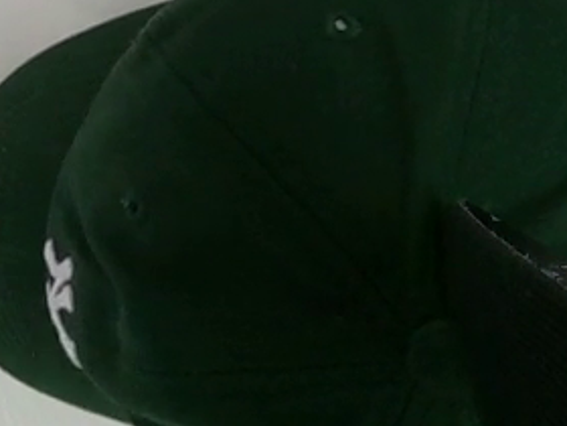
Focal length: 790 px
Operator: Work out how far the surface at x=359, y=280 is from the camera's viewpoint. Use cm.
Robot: 14.9 cm.
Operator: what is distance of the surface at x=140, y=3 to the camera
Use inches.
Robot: 15.1 in.
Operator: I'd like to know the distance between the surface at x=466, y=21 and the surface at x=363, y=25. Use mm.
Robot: 23 mm.
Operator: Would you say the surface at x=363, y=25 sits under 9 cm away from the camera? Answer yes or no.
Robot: No.
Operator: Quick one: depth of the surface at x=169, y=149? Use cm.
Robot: 15.7 cm.
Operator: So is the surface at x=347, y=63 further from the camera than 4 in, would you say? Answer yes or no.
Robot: Yes.
